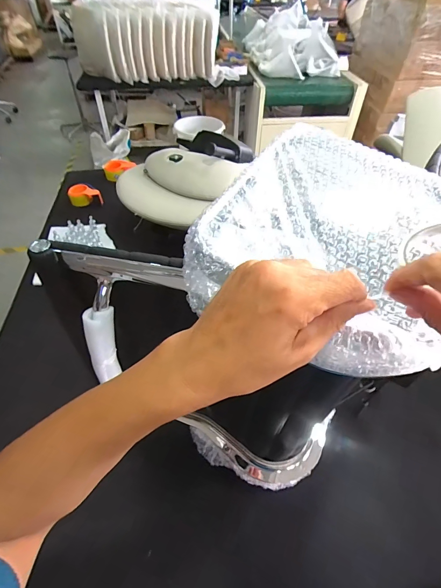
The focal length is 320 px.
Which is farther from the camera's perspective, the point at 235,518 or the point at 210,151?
the point at 210,151

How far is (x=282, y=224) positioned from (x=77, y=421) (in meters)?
0.27

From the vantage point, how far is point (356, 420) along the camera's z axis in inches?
28.67

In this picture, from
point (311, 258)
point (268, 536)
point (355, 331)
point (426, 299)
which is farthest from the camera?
point (268, 536)

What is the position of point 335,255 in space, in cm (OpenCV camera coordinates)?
(11.4, -3.8, 31.4)

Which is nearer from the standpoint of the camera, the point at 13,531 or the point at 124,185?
the point at 13,531

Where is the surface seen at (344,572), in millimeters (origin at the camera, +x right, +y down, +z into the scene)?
(236, 531, 605)

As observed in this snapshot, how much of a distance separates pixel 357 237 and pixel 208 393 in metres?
0.23

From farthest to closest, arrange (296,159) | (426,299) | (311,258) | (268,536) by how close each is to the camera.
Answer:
(268,536)
(296,159)
(311,258)
(426,299)

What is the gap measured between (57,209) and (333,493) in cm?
128.7

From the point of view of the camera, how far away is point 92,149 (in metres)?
2.52

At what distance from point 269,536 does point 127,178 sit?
106.3 cm

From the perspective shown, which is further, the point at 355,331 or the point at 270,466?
the point at 270,466

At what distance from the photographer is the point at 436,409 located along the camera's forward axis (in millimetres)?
728

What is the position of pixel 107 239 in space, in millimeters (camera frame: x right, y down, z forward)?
(-416, -201, 1166)

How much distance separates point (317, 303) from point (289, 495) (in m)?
0.61

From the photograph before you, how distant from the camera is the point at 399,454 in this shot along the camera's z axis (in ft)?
2.32

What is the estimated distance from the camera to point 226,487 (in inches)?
25.45

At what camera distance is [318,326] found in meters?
0.22

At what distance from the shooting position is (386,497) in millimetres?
678

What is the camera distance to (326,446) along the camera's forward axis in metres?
0.69

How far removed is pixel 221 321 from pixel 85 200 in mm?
1295

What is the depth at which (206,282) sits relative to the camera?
0.28 metres
